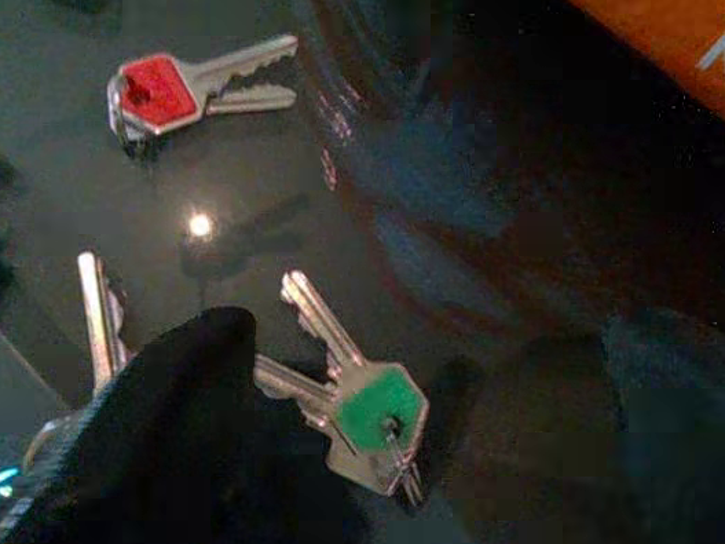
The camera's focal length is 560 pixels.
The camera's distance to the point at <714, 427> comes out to 6.8cm.
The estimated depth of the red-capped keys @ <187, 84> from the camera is 13.6cm.
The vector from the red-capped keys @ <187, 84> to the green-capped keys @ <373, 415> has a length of 9.0cm.
